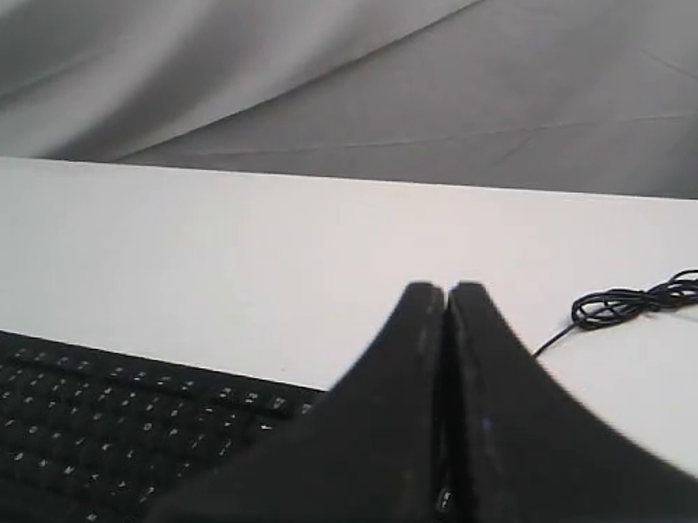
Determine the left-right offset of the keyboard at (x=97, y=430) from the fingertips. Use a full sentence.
The horizontal offset in the image from the tool tip to the keyboard at (x=97, y=430) is 7.9 in to the left.
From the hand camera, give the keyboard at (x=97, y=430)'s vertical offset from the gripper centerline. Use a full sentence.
On the wrist cam picture, the keyboard at (x=97, y=430) is away from where the fingers aim, vertically, by 8.5 in down.
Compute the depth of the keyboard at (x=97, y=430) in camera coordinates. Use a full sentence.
In camera coordinates, the keyboard at (x=97, y=430) has a depth of 16.4 in.
